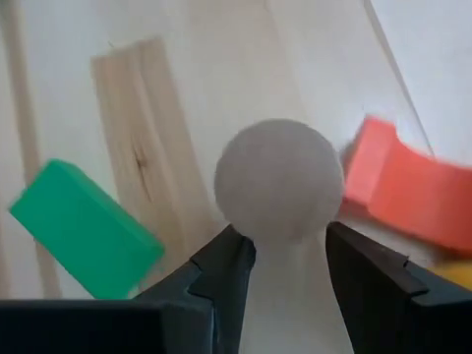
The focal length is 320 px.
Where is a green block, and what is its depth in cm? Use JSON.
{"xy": [82, 228], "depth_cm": 12.6}
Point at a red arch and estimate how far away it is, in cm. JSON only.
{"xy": [449, 201], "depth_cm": 11.0}
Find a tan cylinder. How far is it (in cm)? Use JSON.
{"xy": [277, 182], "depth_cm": 7.4}
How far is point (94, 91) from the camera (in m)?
0.152
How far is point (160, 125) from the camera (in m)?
0.145
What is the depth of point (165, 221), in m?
0.137
